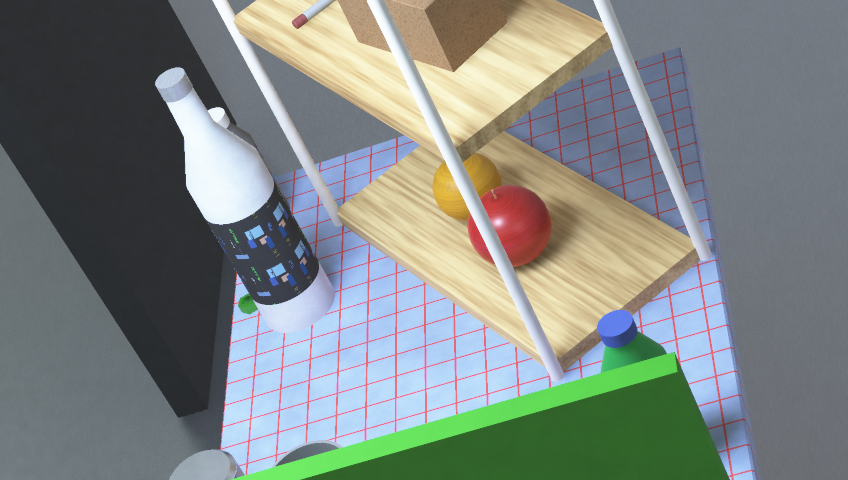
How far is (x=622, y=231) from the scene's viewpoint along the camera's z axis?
204.9 centimetres

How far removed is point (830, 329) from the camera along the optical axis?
3008 millimetres

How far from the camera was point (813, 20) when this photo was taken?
11.643 ft

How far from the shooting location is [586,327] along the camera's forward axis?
1.968m

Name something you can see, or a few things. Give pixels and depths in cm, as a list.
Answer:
- bottle (247, 214): 205.8 cm

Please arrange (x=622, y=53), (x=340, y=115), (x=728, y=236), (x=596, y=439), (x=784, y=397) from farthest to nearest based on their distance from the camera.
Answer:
(x=340, y=115), (x=728, y=236), (x=784, y=397), (x=622, y=53), (x=596, y=439)

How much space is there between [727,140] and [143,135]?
3.053 ft

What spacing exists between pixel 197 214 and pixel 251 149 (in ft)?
5.150

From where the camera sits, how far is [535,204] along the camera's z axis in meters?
2.034

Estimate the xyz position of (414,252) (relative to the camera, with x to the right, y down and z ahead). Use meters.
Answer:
(-0.009, 0.012, 2.146)

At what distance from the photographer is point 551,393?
148.2cm

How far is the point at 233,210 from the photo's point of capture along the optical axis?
2052 mm

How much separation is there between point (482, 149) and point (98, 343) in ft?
5.095

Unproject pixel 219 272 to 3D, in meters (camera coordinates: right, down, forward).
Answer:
(-0.343, 0.055, 3.634)

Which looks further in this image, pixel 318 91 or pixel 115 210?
pixel 318 91

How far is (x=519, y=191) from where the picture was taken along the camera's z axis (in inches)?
80.32

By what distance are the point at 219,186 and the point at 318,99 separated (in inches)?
75.17

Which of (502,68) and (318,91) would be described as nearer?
(502,68)
